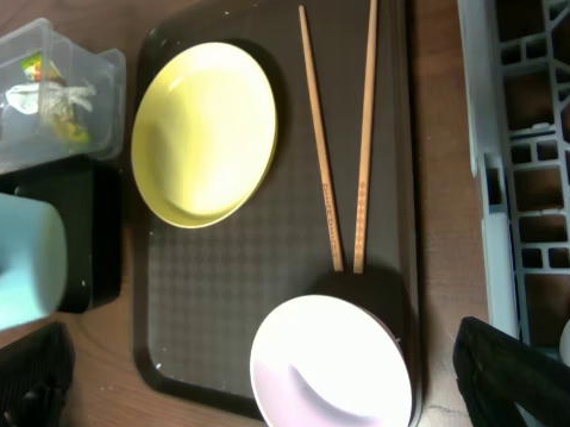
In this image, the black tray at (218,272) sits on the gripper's left.
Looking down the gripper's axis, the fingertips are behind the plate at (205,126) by 12.9 inches.
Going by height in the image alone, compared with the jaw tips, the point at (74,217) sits higher.
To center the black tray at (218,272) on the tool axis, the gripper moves 1.5 inches left and 5.6 inches down.
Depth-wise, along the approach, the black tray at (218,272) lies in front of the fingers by 9.9 inches.
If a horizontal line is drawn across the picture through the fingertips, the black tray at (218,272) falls above it.
